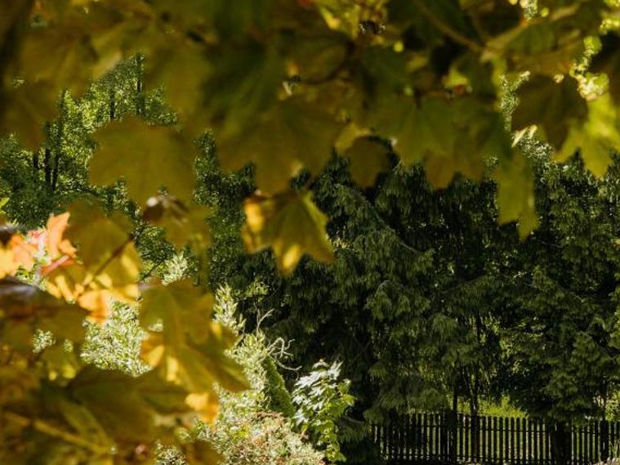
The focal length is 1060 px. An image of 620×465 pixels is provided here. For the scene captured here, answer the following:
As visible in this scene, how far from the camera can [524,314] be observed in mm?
23063

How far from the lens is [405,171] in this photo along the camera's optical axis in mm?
21655

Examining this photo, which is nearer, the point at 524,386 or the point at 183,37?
the point at 183,37

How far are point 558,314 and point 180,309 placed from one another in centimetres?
2142

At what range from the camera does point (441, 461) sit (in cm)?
2399

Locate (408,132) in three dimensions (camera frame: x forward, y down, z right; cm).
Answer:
(160, -15, 15)

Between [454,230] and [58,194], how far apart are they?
9302 millimetres

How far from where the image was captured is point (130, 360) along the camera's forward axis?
31.2ft

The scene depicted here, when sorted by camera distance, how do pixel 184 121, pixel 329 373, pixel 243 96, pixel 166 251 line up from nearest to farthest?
pixel 243 96, pixel 184 121, pixel 329 373, pixel 166 251

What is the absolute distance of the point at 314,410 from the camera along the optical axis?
10935 millimetres

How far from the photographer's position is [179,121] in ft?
6.72

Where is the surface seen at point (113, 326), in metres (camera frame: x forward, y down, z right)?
(10.06, 0.85, -1.73)

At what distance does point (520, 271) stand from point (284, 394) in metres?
13.4

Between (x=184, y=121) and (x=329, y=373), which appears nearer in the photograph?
(x=184, y=121)

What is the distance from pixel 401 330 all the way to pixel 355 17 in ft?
63.9

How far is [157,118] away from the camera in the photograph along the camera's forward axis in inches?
939

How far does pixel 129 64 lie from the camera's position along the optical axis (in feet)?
67.9

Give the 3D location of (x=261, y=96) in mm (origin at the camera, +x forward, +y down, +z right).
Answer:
(1379, -172, -57)

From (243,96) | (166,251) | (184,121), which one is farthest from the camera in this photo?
(166,251)

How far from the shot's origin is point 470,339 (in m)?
21.6

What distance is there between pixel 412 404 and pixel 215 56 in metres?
20.5

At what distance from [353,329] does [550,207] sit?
4.87 m
